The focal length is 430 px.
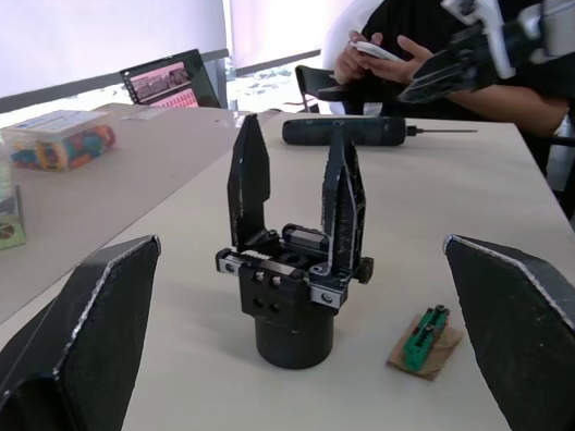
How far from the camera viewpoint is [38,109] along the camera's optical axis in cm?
85.1

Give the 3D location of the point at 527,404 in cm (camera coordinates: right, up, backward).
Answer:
(4.1, -3.2, -7.4)

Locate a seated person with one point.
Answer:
(467, 28)

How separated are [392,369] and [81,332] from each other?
0.757 ft

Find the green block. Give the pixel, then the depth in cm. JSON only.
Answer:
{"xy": [426, 340], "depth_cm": 25.3}

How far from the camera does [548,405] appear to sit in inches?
2.71

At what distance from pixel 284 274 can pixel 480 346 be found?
0.141 meters

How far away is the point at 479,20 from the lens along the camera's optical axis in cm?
44.6

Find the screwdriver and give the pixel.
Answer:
[347, 131]

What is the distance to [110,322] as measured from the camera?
7.2cm

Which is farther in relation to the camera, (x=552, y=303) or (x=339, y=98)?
(x=339, y=98)

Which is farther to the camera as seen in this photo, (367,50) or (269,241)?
(367,50)

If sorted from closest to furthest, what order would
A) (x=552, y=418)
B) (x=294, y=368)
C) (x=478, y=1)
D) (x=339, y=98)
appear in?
(x=552, y=418) < (x=294, y=368) < (x=478, y=1) < (x=339, y=98)

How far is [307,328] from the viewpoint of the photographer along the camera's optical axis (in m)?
0.240

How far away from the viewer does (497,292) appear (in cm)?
8.3

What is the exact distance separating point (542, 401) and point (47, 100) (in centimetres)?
99.8

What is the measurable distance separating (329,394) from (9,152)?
552 millimetres

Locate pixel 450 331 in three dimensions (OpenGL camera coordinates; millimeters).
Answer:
(104, -74, -278)

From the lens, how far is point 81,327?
63mm

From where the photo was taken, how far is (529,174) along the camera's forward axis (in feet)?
1.592
